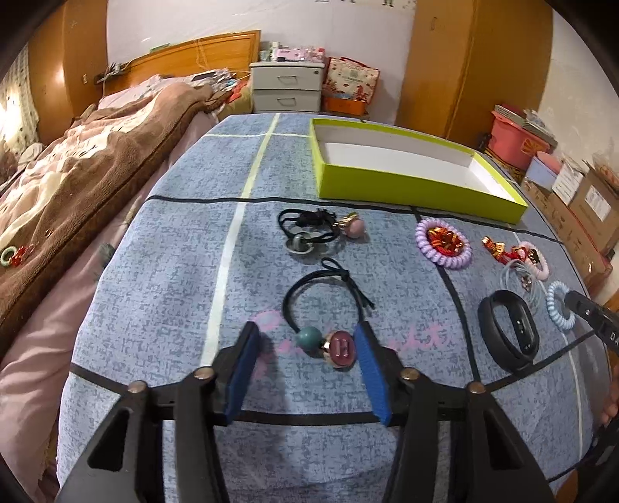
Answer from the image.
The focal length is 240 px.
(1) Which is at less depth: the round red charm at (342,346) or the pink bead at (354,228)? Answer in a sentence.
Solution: Out of the round red charm at (342,346) and the pink bead at (354,228), closest to the camera is the round red charm.
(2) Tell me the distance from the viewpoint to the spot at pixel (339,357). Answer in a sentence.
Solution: The spot at pixel (339,357) has a depth from the camera of 11.0 centimeters.
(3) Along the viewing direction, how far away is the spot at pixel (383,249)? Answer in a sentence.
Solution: As far as I can tell, the spot at pixel (383,249) is 16.7 centimeters from the camera.
